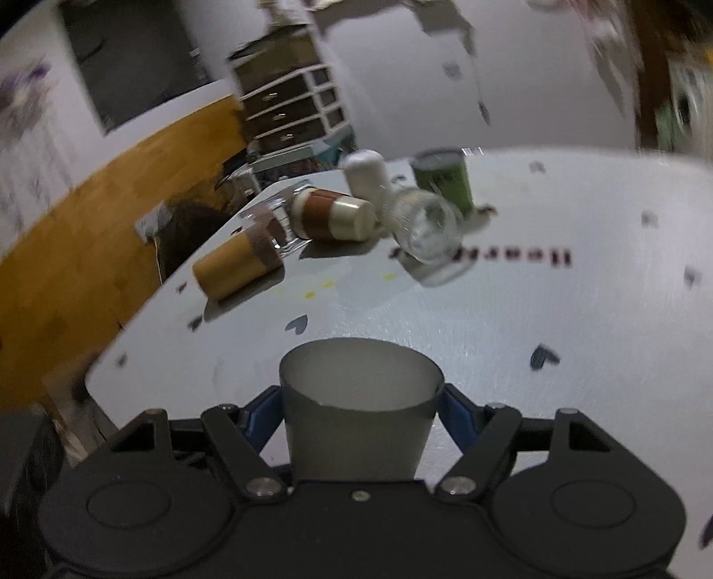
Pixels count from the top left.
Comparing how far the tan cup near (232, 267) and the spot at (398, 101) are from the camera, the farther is the spot at (398, 101).
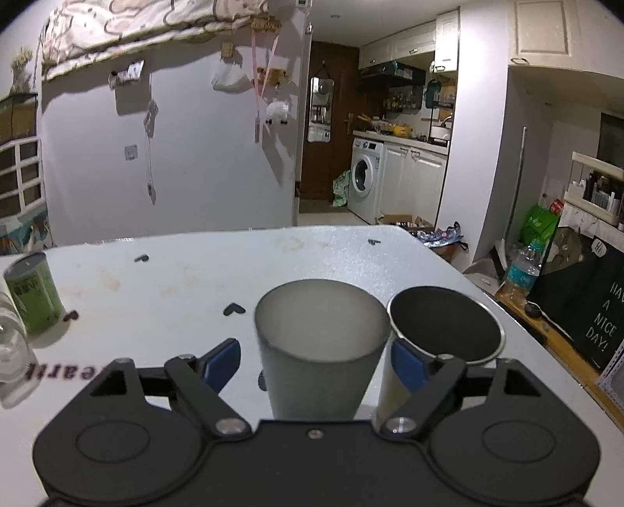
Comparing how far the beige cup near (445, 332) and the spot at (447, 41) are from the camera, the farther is the spot at (447, 41).
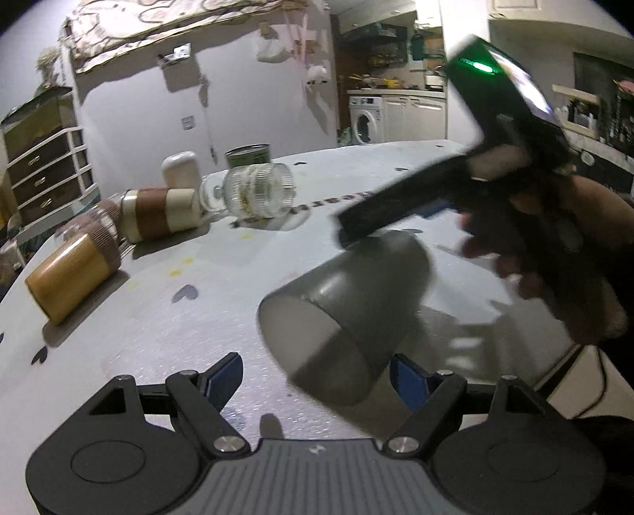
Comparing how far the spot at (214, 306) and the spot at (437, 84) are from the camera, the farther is the spot at (437, 84).
